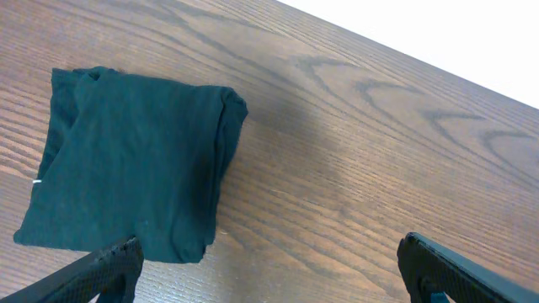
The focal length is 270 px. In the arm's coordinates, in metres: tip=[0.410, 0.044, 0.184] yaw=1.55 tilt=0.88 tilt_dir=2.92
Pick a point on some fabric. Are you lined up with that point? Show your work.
Fabric: pixel (143, 137)
Going straight down, the gripper lands at: (223, 260)
Error right in the image: about -0.088 m
Error up in the image: about 0.109 m
Image right, in the arm's axes = (cos(yaw), sin(yaw)) = (cos(1.55), sin(1.55)) = (0.021, 1.000)
Image up, in the arm's axes = (-sin(yaw), cos(yaw)) = (-1.000, 0.021)
Move = error right * image right + error up * image up = -0.088 * (0.021, 1.000) + 0.109 * (-1.000, 0.021) = (-0.111, -0.086) m
Target = tip + move = (0.410, 0.044) + (-0.111, -0.086) = (0.299, -0.042) m
Length of the move = sqrt((-0.111)^2 + (-0.086)^2) = 0.140 m
Lined up (within 0.02 m)? 0.140 >= 0.02, so no
